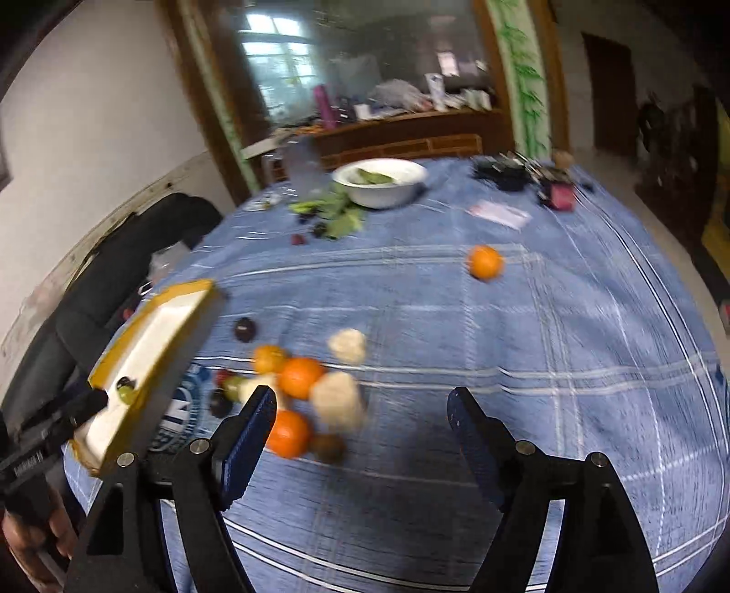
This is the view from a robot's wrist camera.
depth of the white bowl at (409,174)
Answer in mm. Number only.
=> 442
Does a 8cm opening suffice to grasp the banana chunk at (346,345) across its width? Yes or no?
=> Yes.
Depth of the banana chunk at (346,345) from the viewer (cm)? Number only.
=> 23.8
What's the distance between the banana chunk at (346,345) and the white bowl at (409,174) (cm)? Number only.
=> 35.4
